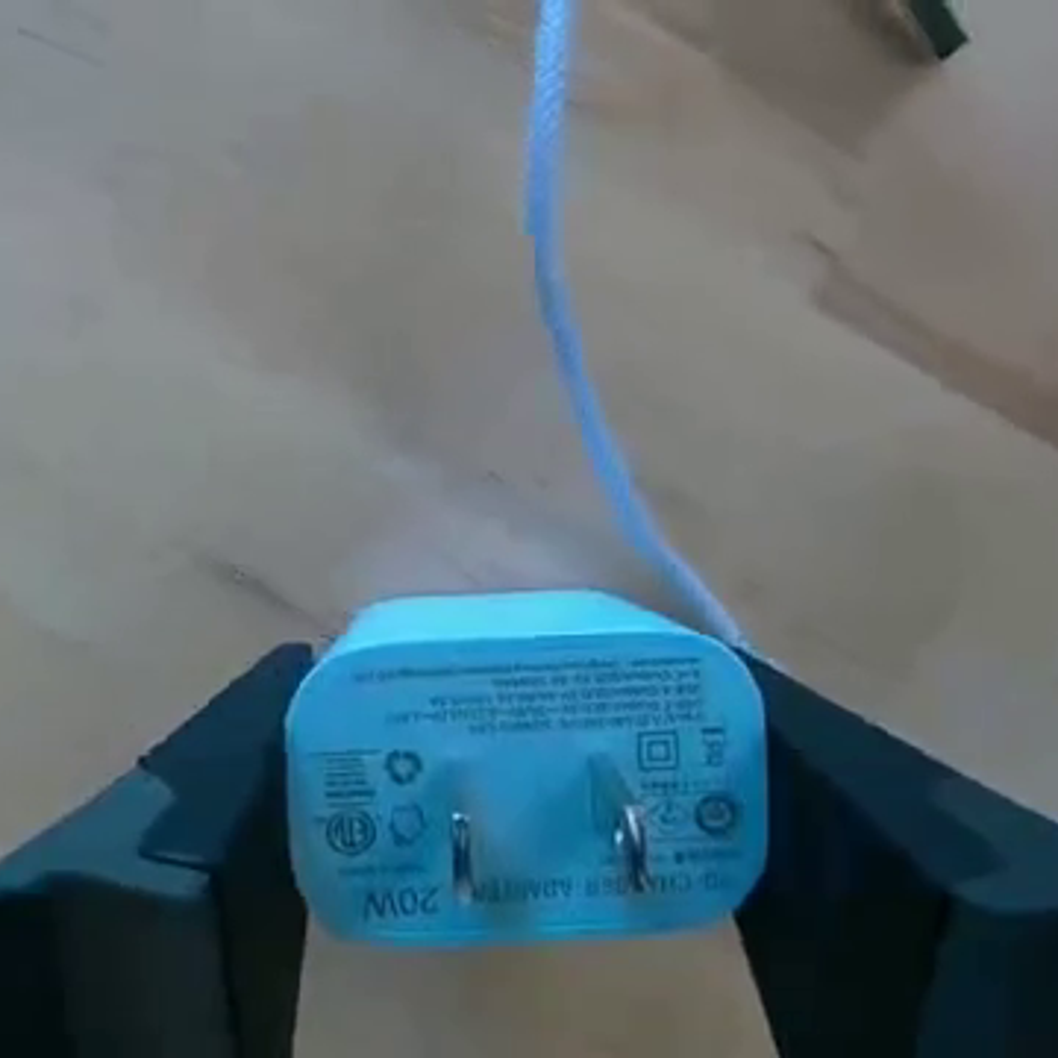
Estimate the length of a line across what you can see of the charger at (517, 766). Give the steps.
True span ≈ 4.0 cm
Edge pixels: (290, 778), (762, 755)
Span in pixels = √((762 - 290)² + (778 - 755)²) = 473 px
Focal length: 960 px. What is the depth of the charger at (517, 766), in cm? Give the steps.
Depth = focal length · true span / span in pixels = 960 · 4.0 / 473 = 8.1 cm
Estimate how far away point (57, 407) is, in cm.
12.6
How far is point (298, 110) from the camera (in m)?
0.125
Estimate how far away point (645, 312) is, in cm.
12.6
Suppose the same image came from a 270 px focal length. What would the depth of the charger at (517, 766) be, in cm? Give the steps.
Depth = focal length · true span / span in pixels = 270 · 4.0 / 473 = 2.3 cm
